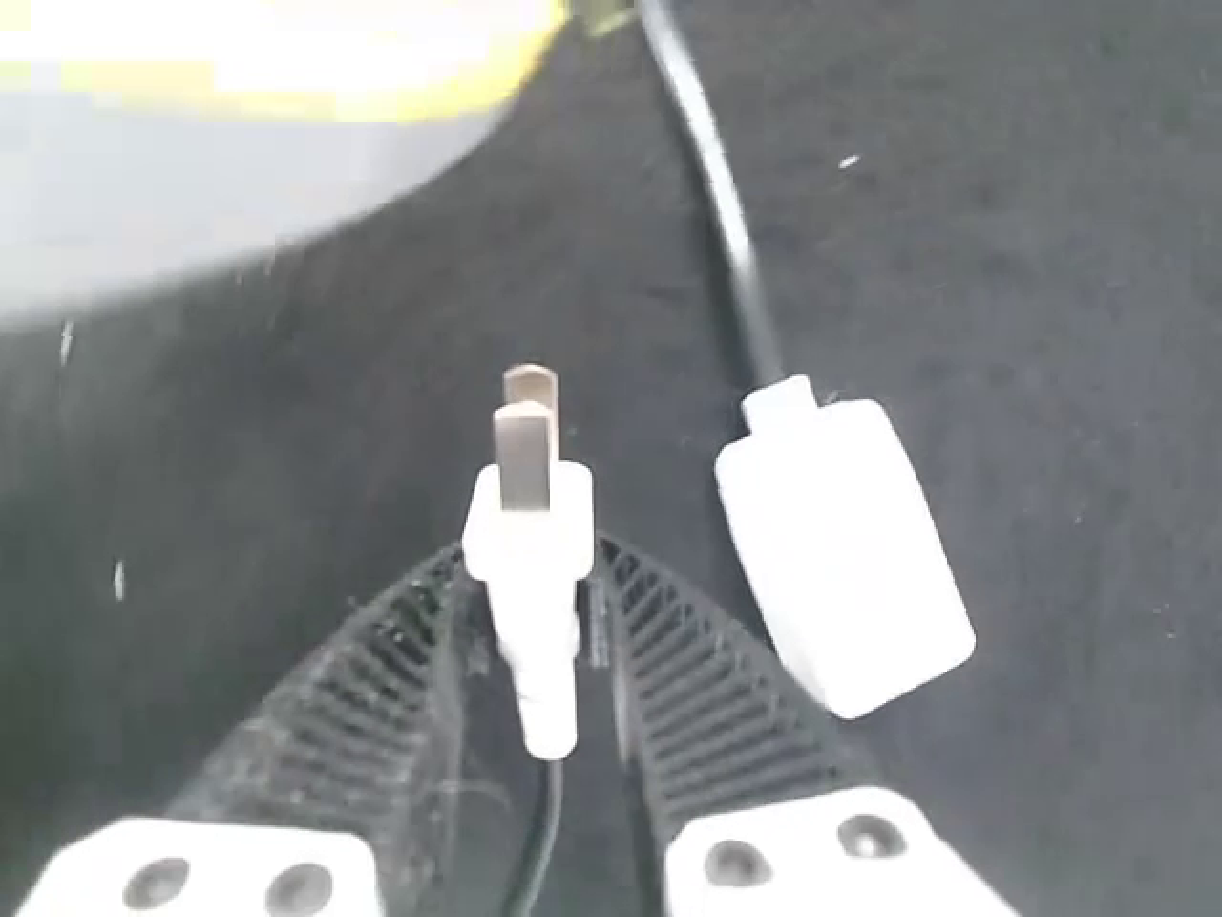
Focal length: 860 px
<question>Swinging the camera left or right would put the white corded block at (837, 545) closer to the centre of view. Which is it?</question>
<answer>Right.</answer>
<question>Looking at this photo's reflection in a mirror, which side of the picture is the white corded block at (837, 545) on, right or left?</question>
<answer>Left.</answer>
